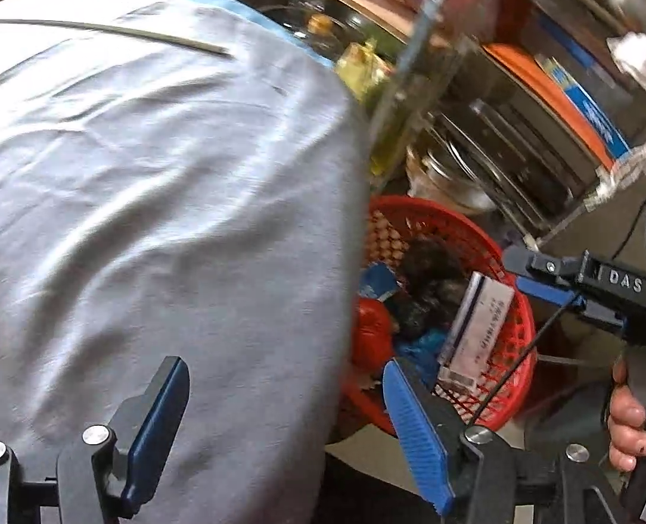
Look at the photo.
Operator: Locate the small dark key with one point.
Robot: not found
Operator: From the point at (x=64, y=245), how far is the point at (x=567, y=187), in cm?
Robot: 82.4
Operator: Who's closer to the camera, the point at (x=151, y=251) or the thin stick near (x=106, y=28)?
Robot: point at (x=151, y=251)
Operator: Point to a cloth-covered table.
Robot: (x=142, y=169)
